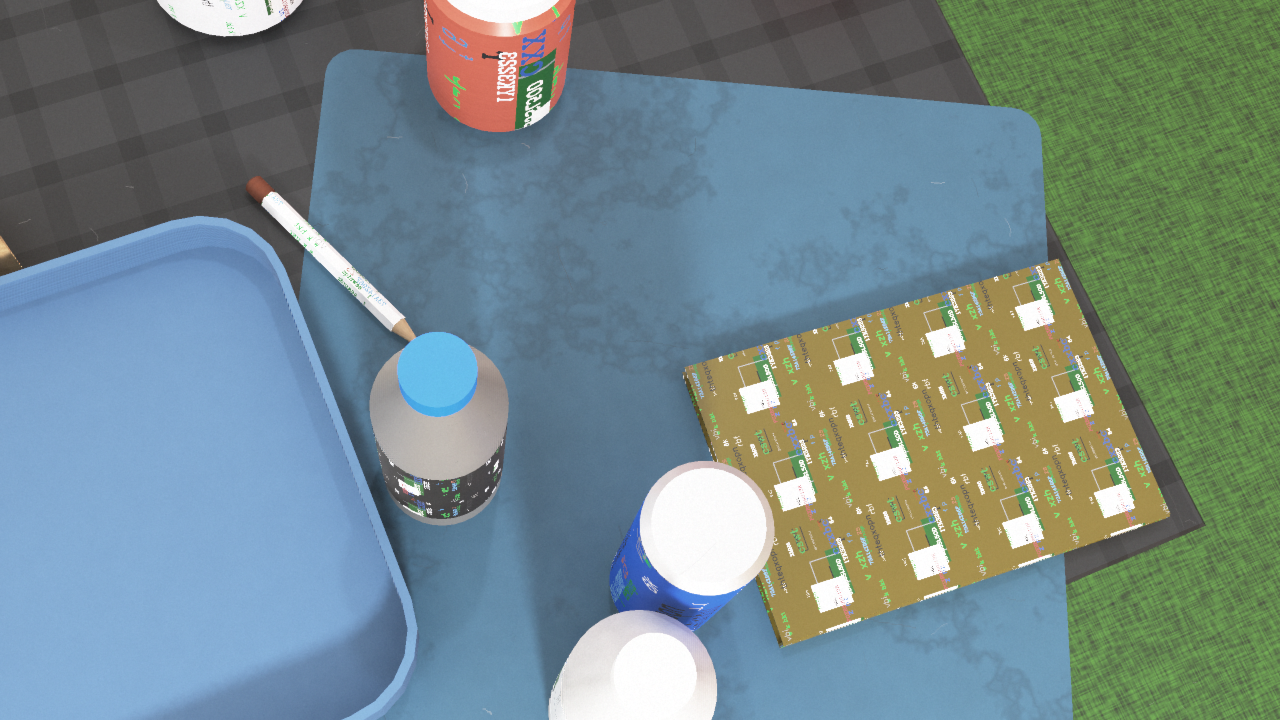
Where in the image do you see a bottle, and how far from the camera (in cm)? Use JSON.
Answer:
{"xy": [636, 672], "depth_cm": 52.9}

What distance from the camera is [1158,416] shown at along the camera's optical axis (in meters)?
1.56

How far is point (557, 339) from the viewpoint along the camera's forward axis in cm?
72.7

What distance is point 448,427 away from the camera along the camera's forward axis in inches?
22.57

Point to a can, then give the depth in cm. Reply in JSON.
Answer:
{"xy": [693, 543], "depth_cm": 56.6}

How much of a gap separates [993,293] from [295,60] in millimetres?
377

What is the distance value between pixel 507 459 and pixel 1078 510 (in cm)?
27.9

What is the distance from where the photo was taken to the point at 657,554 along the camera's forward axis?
563mm

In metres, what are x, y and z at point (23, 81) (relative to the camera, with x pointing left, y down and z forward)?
(0.309, -0.140, 0.737)

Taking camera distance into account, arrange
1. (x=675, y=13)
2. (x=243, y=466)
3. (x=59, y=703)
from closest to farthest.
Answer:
(x=59, y=703)
(x=243, y=466)
(x=675, y=13)

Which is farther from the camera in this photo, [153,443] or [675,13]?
[675,13]

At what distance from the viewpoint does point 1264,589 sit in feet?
4.96

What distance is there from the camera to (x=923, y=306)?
744 millimetres

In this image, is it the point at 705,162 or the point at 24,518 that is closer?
the point at 24,518

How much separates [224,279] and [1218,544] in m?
1.16

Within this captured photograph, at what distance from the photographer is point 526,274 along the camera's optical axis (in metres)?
0.73

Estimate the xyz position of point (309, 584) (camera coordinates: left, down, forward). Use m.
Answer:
(0.151, 0.103, 0.673)

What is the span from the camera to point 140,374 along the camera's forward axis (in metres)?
0.69

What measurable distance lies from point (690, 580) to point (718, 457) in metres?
0.15
